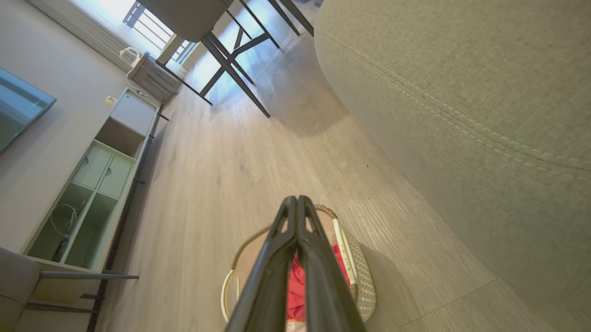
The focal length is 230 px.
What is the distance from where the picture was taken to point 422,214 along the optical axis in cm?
45.7

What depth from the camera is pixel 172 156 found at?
1.818m

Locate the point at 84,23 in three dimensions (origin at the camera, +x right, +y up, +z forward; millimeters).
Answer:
(-2249, 1505, 2340)

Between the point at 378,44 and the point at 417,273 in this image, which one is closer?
the point at 378,44

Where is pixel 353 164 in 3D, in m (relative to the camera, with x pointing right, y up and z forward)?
(0.164, -0.004, 0.621)

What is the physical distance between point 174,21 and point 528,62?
954mm

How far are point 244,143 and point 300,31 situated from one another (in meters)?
0.765

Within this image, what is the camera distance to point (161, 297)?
3.108ft

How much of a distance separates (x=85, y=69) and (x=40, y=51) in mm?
353

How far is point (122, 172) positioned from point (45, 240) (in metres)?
0.591

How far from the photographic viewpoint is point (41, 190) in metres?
1.399

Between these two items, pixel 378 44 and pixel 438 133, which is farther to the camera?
pixel 378 44

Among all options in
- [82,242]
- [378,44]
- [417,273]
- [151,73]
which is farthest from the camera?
[151,73]

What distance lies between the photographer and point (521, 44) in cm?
14.6

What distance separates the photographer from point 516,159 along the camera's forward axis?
0.489 ft

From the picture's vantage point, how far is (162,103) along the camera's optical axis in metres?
2.725

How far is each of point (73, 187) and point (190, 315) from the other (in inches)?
48.89

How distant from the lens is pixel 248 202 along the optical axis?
85.8 cm

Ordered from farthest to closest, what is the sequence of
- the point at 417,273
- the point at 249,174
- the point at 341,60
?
the point at 249,174 → the point at 417,273 → the point at 341,60

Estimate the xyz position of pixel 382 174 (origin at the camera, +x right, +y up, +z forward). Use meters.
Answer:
(0.216, -0.028, 0.553)

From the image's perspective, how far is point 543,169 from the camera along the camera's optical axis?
13.7 cm

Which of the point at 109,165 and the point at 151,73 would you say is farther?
the point at 151,73

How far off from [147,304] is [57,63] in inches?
96.01
